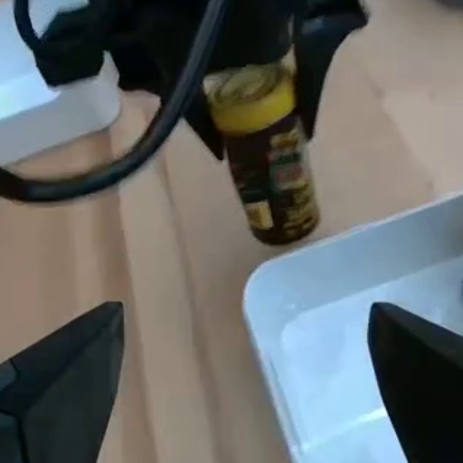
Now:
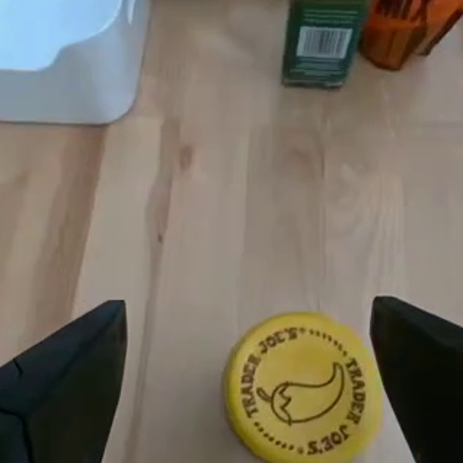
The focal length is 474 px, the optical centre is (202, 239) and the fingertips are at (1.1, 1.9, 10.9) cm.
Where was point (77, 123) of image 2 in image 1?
[87, 133]
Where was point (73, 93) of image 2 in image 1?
[79, 113]
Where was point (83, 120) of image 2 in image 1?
[90, 130]
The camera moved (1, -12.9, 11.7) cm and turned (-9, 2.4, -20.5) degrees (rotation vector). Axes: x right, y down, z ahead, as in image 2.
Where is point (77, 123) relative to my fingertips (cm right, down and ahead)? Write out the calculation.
Match in image 1: (87, 133)
Lens distortion: small
Corrected for the turn = (87, 133) rotated by (9, -2.4, 20.5) degrees = (120, 11)
Parallax in y = 11 - 123 = -112 px
Pixels from centre = 11 - 239 = -228 px
Depth = (focal length * move down - pixels from centre * move ahead) / parallax = (474 * (-12.9) - (-228) * 11.7) / (-112) = (-6114.6 - (-2667.6)) / (-112) = -3447 / (-112) = 30.8 cm
Right of the camera = (x - centre x) * depth / focal length = (77 - 202) * 30.8 / 474 = -8.1 cm
Down from the camera = (y - centre y) * depth / focal length = (123 - 239) * 30.8 / 474 = -7.5 cm
Offset = (right, down, depth) - fingertips = (-8.1, -7.5, 30.8) - (1.1, 1.9, 10.9) = (-9.2, -9.4, 19.9) cm
Between the fingers? no
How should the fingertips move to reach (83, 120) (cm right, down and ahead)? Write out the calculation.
Match in image 1: (90, 130)
Lens distortion: small
Corrected for the turn = (90, 130) rotated by (9, -2.4, 20.5) degrees = (124, 9)
Parallax in y = 9 - 120 = -111 px
Pixels from centre = 9 - 239 = -230 px
Depth = (focal length * move down - pixels from centre * move ahead) / parallax = (474 * (-12.9) - (-230) * 11.7) / (-111) = (-6114.6 - (-2691)) / (-111) = -3423.6 / (-111) = 30.8 cm
Right of the camera = (x - centre x) * depth / focal length = (83 - 202) * 30.8 / 474 = -7.7 cm
Down from the camera = (y - centre y) * depth / focal length = (120 - 239) * 30.8 / 474 = -7.7 cm
Offset = (right, down, depth) - fingertips = (-7.7, -7.7, 30.8) - (1.1, 1.9, 10.9) = (-8.8, -9.6, 19.9) cm
Between the fingers? no
